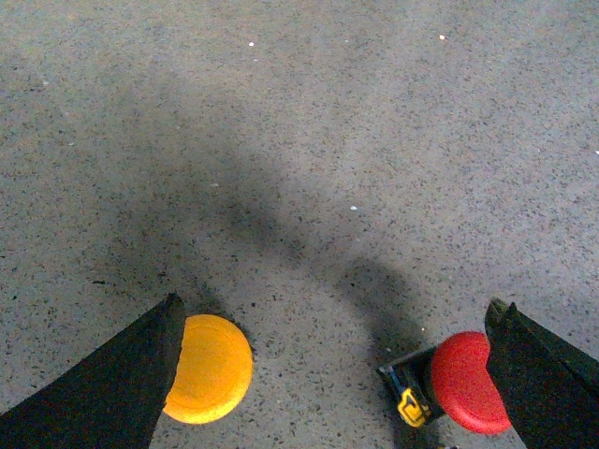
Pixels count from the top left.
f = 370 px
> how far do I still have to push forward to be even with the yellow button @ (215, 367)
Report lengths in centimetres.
Estimated 2 centimetres.
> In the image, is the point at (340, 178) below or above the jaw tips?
The point at (340, 178) appears above the jaw tips in the image.
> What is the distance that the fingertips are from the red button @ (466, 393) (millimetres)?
Close to 83 millimetres.
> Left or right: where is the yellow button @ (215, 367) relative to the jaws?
Left.
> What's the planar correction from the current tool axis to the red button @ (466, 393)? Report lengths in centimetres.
You'd move 6 centimetres right and 6 centimetres down.
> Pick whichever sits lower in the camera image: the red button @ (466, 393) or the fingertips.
The red button @ (466, 393) is lower in the camera image.
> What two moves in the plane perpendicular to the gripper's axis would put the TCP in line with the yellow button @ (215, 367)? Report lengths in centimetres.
Go 4 centimetres left and 5 centimetres down.
